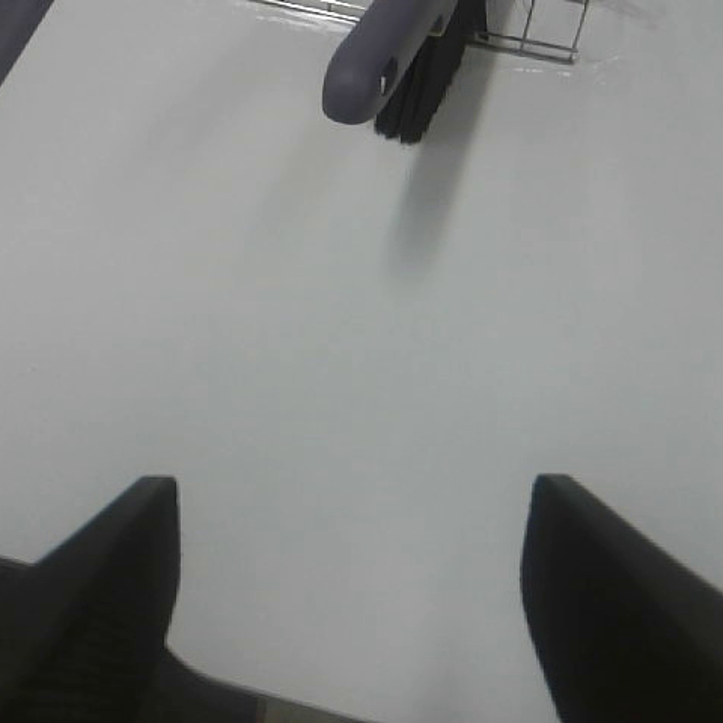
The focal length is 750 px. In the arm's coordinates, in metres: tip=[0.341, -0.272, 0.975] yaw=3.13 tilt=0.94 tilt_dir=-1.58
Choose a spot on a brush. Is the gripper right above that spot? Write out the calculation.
Brush: pixel (390, 62)
Spot straight below the gripper: (335, 714)
Offset right in the picture ≈ 0.020 m
Offset up in the picture ≈ 0.241 m
Picture right, in the arm's axes = (cos(yaw), sin(yaw)) = (cos(3.13), sin(3.13)) = (-1.000, 0.012)
Picture up, in the arm's axes = (-sin(yaw), cos(yaw)) = (-0.012, -1.000)
Move = offset right * picture right + offset up * picture up = 0.020 * (-1.000, 0.012) + 0.241 * (-0.012, -1.000) = (-0.023, -0.241) m
Target = tip + move = (0.341, -0.272) + (-0.023, -0.241) = (0.318, -0.513) m
Distance to move = sqrt((-0.023)^2 + (-0.241)^2) = 0.242 m
Lined up (within 0.02 m)? 0.242 >= 0.02, so no
